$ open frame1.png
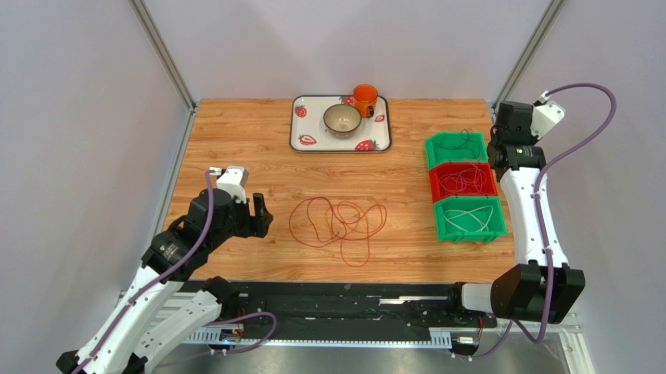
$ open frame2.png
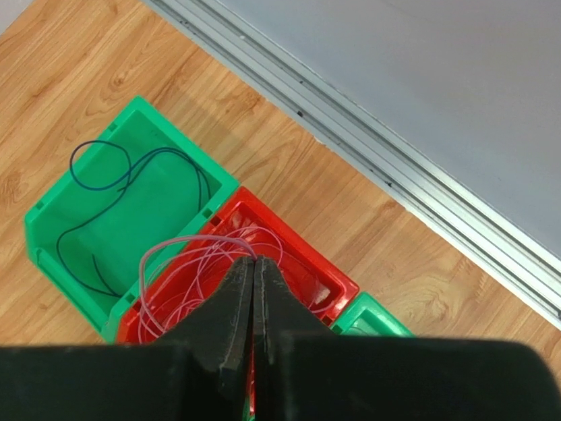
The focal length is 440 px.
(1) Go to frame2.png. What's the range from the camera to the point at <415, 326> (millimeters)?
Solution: Approx. 388 mm.
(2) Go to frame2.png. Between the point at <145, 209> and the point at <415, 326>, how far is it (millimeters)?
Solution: Approx. 274 mm.
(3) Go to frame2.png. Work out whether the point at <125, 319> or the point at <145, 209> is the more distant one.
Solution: The point at <145, 209>.
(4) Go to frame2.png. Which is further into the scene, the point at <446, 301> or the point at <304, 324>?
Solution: The point at <446, 301>.
